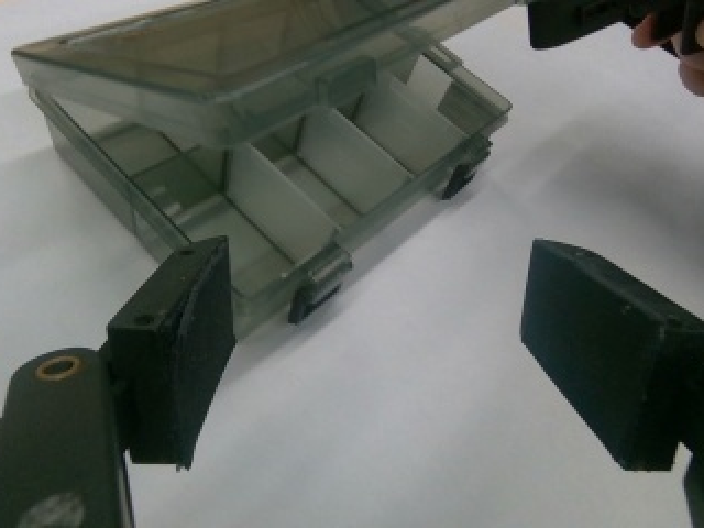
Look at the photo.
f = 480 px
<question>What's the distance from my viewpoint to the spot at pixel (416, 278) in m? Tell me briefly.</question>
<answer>The estimated depth of the spot at pixel (416, 278) from the camera is 0.232 m.</answer>
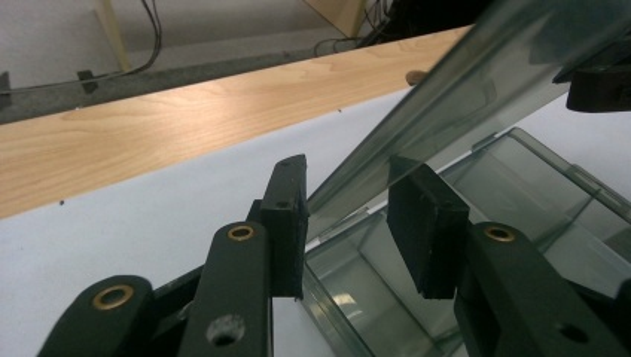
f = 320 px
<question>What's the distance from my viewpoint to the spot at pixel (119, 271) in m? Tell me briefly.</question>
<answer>The estimated depth of the spot at pixel (119, 271) from the camera is 0.160 m.</answer>
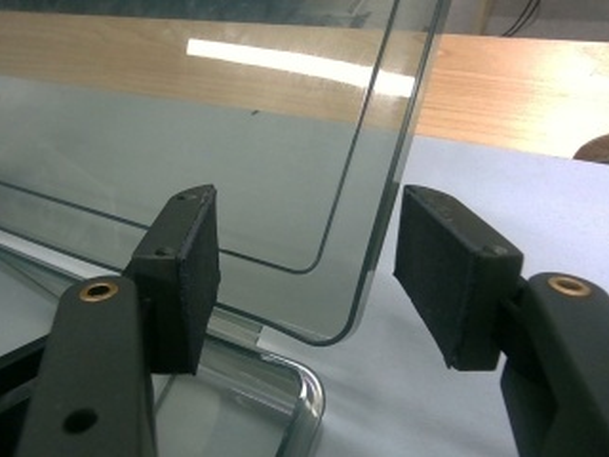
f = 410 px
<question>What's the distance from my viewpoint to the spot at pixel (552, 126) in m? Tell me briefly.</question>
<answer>The estimated depth of the spot at pixel (552, 126) from the camera is 0.183 m.</answer>
